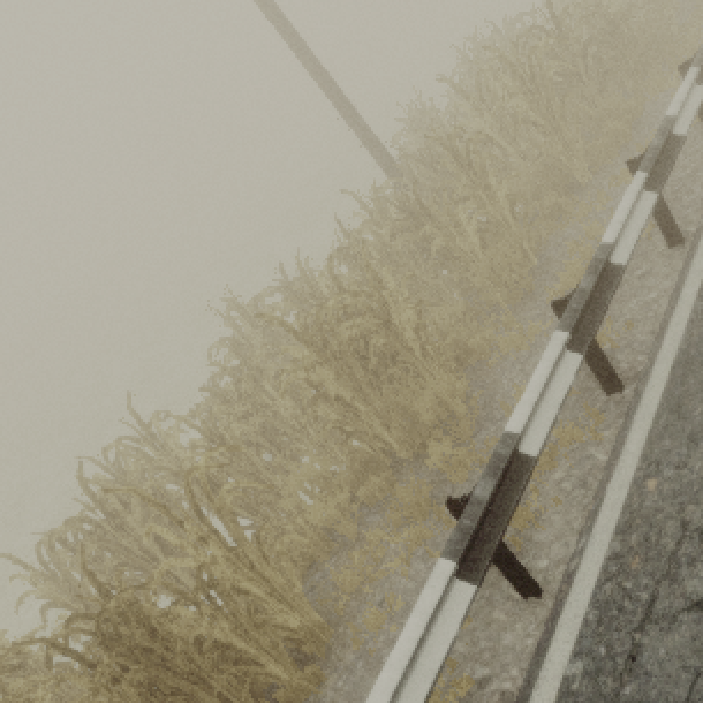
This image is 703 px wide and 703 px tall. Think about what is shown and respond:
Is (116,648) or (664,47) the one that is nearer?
(116,648)

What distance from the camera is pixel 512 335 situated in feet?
24.1

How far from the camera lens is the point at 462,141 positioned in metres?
12.3

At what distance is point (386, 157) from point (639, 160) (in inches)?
309

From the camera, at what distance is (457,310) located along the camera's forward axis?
8.17m

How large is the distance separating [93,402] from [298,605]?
23.9 meters

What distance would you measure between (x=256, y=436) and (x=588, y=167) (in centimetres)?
576

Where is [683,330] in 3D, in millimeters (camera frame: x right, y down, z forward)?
(2485, -133, 5393)

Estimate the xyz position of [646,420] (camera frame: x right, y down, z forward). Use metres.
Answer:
(2.01, 0.48, 4.83)

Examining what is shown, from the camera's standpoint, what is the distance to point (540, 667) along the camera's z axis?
12.3 ft

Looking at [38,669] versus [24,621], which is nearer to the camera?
[38,669]

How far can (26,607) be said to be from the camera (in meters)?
13.0

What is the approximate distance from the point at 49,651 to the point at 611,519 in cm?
378

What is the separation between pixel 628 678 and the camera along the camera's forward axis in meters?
3.28

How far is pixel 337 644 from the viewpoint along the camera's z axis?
17.5 feet

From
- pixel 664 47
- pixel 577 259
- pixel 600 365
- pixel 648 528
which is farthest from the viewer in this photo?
pixel 664 47

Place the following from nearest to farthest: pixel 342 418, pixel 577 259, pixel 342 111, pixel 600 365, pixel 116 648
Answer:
pixel 116 648 < pixel 600 365 < pixel 342 418 < pixel 577 259 < pixel 342 111

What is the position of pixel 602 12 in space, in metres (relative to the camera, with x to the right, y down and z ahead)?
(3.69, -4.79, 11.24)

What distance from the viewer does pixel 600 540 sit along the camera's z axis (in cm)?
420

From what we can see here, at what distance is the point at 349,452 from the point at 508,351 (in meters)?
1.92

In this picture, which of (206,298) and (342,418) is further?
(206,298)

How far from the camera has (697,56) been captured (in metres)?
7.44
